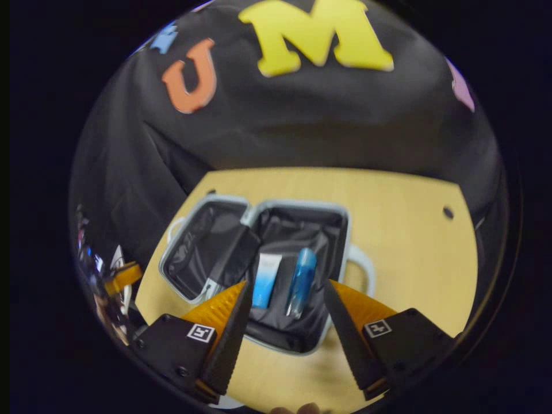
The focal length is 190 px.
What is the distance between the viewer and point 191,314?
87 millimetres

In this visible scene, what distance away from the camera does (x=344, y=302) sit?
99 mm

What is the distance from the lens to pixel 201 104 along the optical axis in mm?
480

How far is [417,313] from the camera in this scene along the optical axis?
6.4 centimetres

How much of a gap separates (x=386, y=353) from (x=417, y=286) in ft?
1.07

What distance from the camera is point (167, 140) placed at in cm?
55.2

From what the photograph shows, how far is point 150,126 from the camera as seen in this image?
1.599 feet

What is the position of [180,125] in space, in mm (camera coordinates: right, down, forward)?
(-318, -318, 519)

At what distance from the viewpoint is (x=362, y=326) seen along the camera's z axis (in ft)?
0.23

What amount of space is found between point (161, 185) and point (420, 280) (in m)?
0.92

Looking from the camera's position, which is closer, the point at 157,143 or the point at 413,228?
the point at 413,228

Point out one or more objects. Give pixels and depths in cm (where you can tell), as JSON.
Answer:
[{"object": "suitcase", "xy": [284, 230]}, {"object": "bench", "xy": [407, 230], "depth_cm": 34.6}]

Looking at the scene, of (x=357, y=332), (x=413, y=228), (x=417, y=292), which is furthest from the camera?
(x=413, y=228)

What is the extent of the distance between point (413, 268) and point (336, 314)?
300mm

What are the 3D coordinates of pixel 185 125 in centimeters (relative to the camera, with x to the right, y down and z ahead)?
(-30.0, -31.6, 52.5)

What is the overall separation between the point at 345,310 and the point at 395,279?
281 millimetres

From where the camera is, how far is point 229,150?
0.64 metres

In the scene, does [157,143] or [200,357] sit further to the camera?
[157,143]
